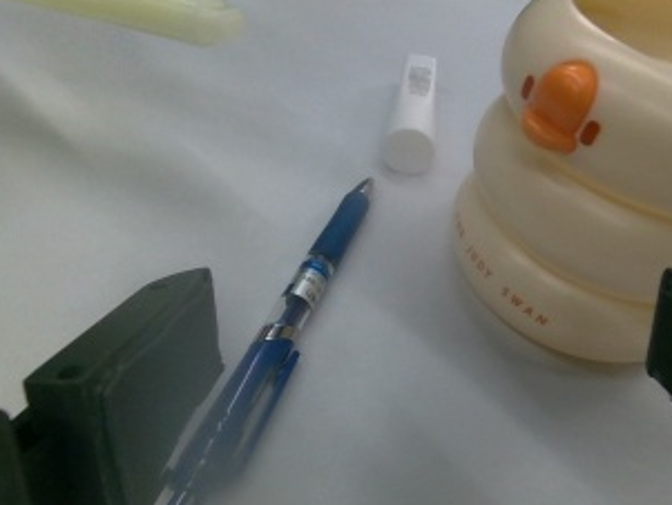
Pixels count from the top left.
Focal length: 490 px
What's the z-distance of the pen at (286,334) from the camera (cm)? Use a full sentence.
The pen at (286,334) has a depth from the camera of 15.3 cm.

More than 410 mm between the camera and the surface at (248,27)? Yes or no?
No

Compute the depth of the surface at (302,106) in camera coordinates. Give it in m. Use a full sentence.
Measured from the camera, the surface at (302,106) is 0.263 m away.

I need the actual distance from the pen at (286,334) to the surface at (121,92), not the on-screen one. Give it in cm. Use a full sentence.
The real-world distance between the pen at (286,334) and the surface at (121,92) is approximately 17.3 cm.

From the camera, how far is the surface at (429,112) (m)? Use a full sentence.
Measured from the camera, the surface at (429,112) is 0.229 m away.

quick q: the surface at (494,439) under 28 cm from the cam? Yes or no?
Yes

